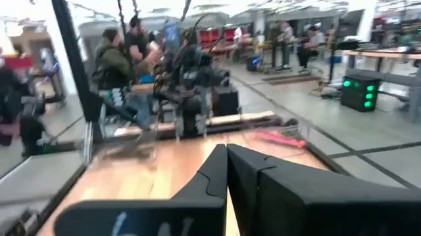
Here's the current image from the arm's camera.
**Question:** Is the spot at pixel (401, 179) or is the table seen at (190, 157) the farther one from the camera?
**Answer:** the spot at pixel (401, 179)

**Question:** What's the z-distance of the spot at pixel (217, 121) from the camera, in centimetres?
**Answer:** ~96.3 cm

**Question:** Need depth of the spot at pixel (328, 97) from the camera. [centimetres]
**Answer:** ~374.9 cm

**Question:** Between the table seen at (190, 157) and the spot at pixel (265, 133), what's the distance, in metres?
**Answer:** ~0.304 m

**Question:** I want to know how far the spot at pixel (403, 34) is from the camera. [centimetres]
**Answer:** ~269.6 cm

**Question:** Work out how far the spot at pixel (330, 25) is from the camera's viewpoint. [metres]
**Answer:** ~4.675 m

